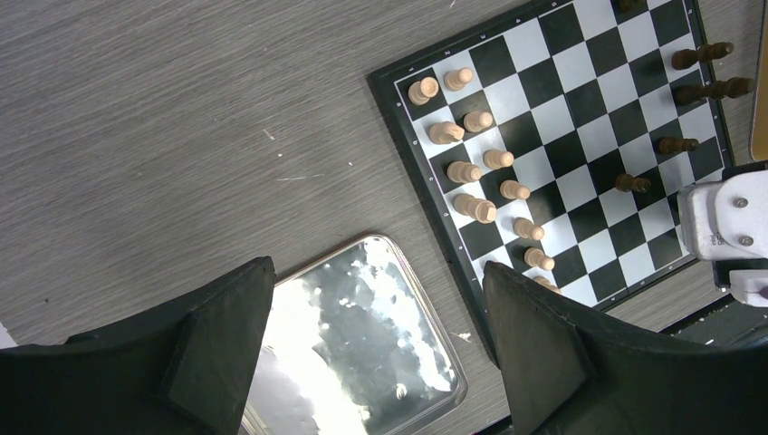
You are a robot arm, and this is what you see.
After flipping this image so left swaps with right, is the board located at (574, 83) on the right or left?

left

Suppose someone pokes the board located at (574, 83) so it slides left in the picture; does it go toward the centre or away from the centre of the frame?

toward the centre

